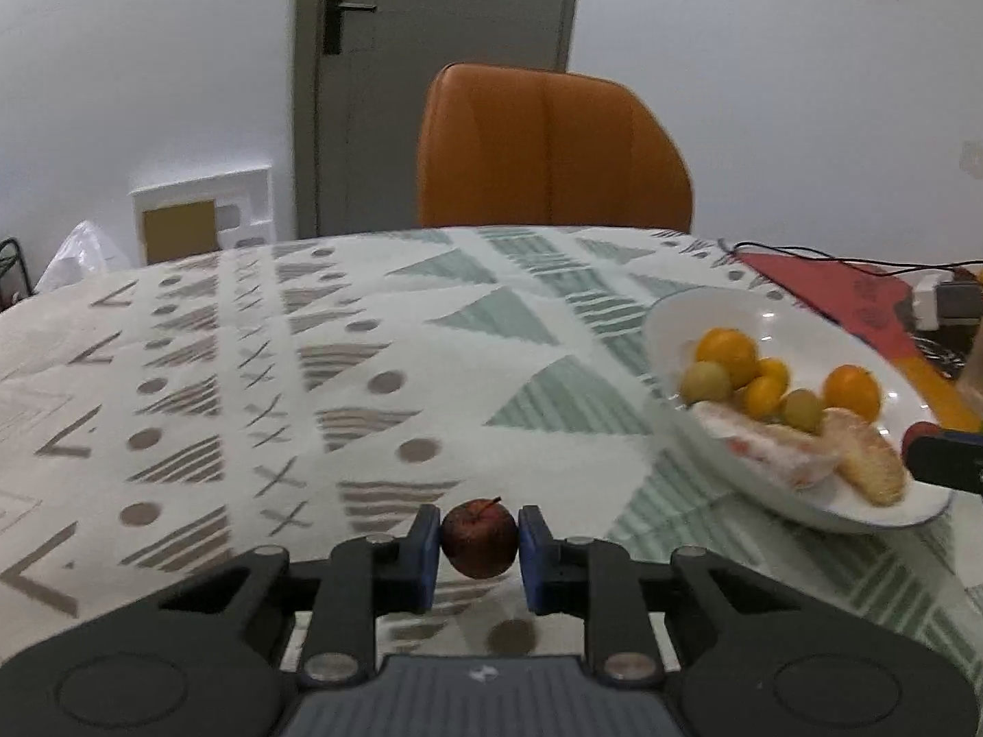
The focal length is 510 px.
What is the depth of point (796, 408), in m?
0.238
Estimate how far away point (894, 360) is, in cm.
37.0
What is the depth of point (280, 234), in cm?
148.1
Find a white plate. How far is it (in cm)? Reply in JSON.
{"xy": [813, 345], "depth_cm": 29.4}
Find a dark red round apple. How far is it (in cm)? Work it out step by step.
Position in the image: (478, 531)
Edge pixels: (448, 558), (513, 518)
Span in pixels = √((513 − 448)² + (558 − 518)²) = 76 px
Actual span ≈ 2.0 cm
Depth = focal length × actual span / span in pixels = 510 × 2.0 / 76 = 13.4 cm
